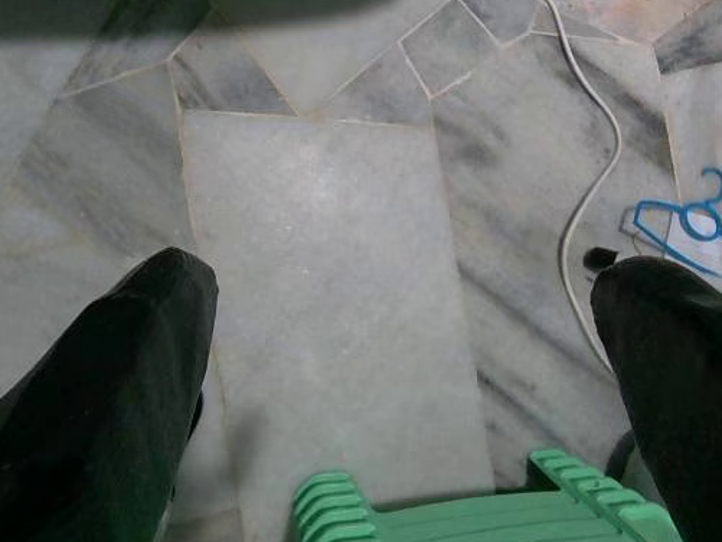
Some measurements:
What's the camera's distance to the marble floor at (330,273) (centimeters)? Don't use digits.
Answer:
sixty-six centimetres
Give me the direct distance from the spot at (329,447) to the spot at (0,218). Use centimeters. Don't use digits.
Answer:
forty-two centimetres
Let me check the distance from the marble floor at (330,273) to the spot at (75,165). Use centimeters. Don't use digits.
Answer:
twenty-nine centimetres
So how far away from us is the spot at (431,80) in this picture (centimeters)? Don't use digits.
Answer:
sixty-eight centimetres
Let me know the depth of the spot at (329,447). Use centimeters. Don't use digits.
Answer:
sixty-six centimetres
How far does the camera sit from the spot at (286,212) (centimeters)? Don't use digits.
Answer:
sixty-five centimetres
